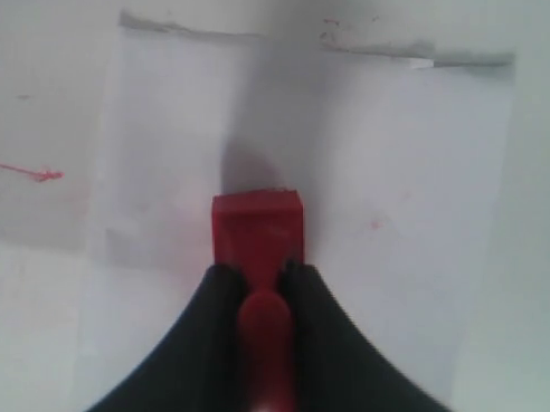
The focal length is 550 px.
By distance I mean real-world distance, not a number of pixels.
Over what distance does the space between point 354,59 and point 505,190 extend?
61 millimetres

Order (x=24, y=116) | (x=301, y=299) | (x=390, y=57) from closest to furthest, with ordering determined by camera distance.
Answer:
(x=301, y=299), (x=24, y=116), (x=390, y=57)

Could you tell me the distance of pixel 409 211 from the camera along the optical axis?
0.529 ft

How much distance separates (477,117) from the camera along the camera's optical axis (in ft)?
0.530

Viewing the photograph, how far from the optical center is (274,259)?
120mm

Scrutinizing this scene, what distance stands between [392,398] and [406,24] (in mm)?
110

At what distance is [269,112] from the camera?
146mm

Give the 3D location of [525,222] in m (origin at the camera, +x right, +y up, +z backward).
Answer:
(0.076, -0.005, -0.172)

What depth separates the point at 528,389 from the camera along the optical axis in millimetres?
183

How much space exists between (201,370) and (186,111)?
78 millimetres

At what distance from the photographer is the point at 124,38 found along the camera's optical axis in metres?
0.133

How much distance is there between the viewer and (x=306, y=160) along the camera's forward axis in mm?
151

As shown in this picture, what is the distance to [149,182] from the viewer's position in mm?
141

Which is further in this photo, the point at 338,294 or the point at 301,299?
the point at 338,294

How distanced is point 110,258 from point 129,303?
0.043 ft

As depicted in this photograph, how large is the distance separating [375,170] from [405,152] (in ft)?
0.034

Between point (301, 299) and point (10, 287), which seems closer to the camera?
point (301, 299)

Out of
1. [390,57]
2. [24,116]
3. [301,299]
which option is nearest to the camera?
[301,299]

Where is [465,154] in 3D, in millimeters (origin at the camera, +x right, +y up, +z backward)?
(55, 15, -163)

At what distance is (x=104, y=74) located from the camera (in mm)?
134

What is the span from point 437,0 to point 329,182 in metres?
0.059

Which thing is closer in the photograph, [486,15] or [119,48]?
[119,48]

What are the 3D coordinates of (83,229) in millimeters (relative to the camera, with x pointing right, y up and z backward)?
(-49, -6, -139)
